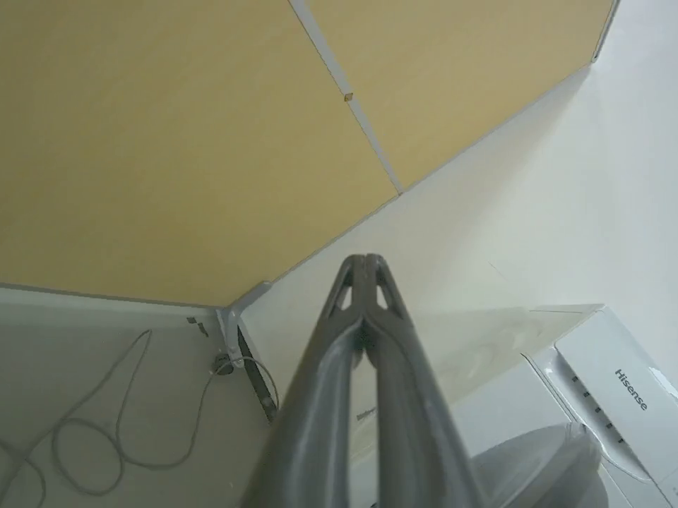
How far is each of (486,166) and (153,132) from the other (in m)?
0.913

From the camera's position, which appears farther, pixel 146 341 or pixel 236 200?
pixel 146 341

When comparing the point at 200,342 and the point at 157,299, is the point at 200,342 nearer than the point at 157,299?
No

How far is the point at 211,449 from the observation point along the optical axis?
34.33 inches

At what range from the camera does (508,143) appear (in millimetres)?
1042

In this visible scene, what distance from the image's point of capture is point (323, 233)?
3.309ft

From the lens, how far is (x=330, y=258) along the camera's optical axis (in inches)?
46.52

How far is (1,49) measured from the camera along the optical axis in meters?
0.366

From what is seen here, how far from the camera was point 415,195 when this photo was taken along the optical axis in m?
1.111

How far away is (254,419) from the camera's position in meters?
1.048

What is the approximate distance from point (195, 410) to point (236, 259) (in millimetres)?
396

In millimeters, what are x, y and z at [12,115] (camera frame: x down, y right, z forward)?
(-167, -393, 423)

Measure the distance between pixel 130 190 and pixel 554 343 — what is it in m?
0.705

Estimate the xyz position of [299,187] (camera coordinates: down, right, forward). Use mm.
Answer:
(-151, -91, 787)

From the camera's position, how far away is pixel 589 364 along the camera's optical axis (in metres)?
0.433

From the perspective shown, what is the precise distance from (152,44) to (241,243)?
0.495 m

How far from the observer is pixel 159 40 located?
1.405 feet

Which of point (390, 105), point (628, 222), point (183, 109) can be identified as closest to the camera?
point (183, 109)

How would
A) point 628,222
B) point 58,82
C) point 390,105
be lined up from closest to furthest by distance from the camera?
point 58,82, point 390,105, point 628,222

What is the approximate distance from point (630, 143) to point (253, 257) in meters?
1.134

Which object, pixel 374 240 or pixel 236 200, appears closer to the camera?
pixel 236 200

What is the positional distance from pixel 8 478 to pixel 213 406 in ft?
1.502

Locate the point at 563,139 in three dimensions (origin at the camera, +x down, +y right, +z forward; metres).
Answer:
(-0.353, 0.688, 0.985)
